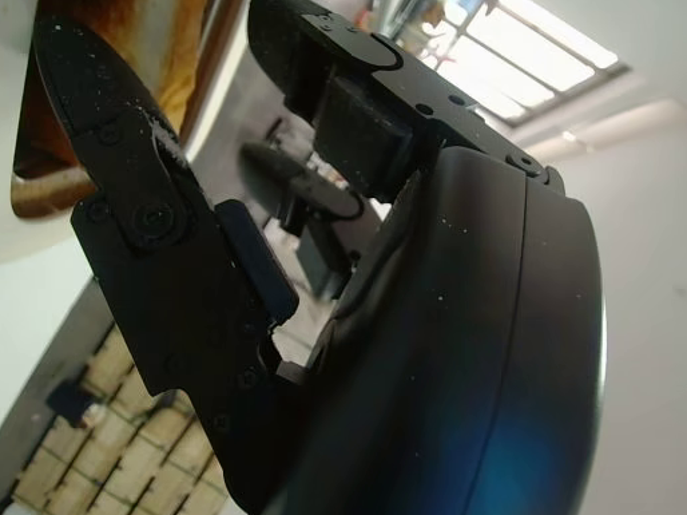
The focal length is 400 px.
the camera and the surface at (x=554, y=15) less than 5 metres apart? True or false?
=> True
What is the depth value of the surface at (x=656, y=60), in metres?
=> That's 3.007 metres.
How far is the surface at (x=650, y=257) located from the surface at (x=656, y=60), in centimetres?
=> My estimate is 149.6 centimetres.
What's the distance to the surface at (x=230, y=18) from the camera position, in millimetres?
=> It's roughly 149 millimetres from the lens.
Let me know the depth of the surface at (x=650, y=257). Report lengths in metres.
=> It's about 2.750 metres away.
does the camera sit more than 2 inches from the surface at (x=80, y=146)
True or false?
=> True
